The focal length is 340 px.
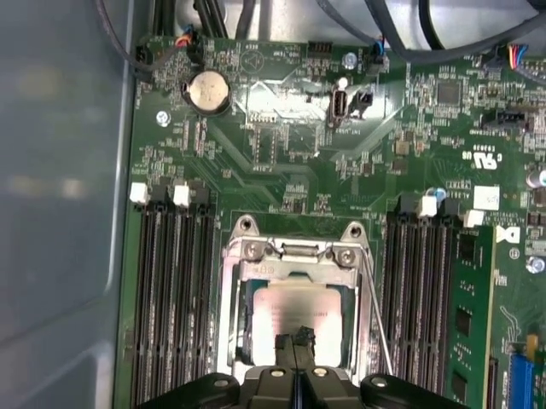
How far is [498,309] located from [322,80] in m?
0.149

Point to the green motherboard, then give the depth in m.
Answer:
(281, 145), 0.175 m

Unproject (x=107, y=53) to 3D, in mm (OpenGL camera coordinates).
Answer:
(-75, 71, -153)

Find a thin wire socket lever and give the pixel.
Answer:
(375, 298)

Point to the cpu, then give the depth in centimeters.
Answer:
[299, 314], 16.5 centimeters

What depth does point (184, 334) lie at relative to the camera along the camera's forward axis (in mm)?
173

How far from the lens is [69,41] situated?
126 mm

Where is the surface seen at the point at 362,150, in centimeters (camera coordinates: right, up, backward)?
(4.7, 3.0, -17.5)

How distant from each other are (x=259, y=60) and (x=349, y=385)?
0.154 m

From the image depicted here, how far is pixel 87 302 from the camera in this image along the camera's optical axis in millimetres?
149

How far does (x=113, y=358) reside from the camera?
17.4 cm

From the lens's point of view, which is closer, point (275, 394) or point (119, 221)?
point (275, 394)

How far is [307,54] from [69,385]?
0.625ft

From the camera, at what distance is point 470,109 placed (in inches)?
6.85

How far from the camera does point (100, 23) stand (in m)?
0.145

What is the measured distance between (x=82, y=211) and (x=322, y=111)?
4.83 inches

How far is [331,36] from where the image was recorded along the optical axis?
0.614 feet

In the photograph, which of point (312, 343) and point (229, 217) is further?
point (229, 217)

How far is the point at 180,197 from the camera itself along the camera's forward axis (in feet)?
0.517
